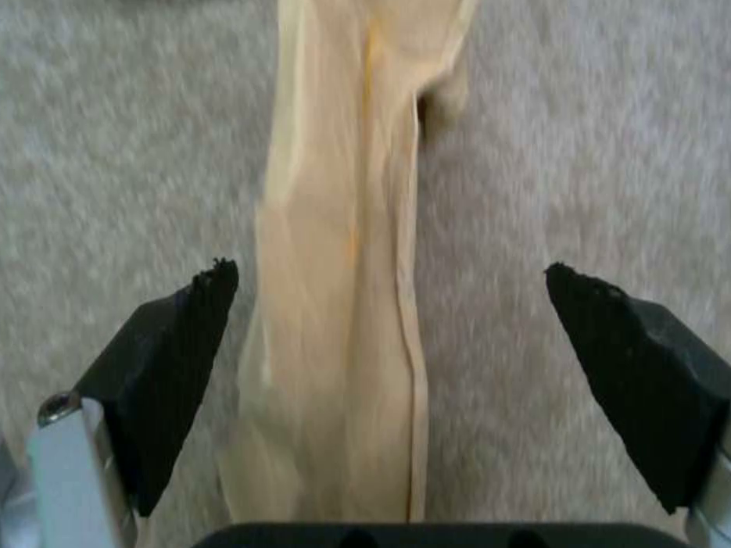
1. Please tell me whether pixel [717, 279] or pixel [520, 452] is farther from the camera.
The farther one is pixel [717, 279].
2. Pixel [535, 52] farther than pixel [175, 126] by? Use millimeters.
Around 48 mm deeper.
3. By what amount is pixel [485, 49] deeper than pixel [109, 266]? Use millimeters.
Something like 62 mm.
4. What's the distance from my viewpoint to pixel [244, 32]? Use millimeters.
It's roughly 185 mm from the lens.
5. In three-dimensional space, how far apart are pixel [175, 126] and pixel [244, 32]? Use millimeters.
Straight line: 52 mm.
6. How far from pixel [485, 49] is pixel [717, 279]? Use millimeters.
About 140 mm, straight-line.
